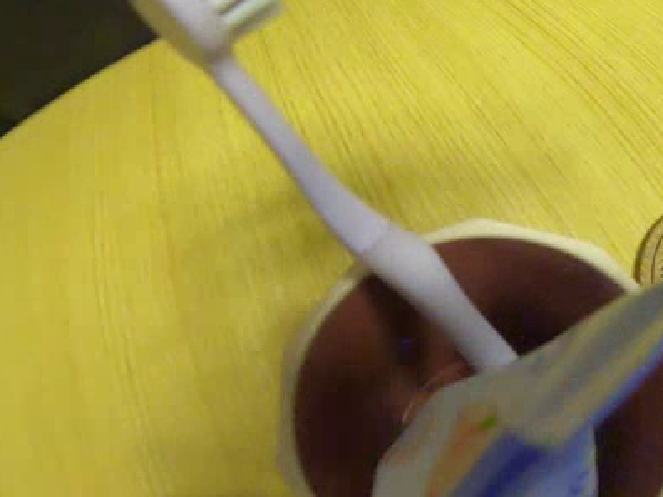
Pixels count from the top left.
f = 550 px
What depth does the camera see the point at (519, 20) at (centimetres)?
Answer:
26.2 cm.
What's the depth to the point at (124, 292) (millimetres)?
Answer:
250 mm.
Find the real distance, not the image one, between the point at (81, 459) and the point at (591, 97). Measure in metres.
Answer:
0.309 m.
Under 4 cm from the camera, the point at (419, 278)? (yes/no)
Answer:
No.
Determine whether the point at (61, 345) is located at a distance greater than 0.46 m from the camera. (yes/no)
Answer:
No.
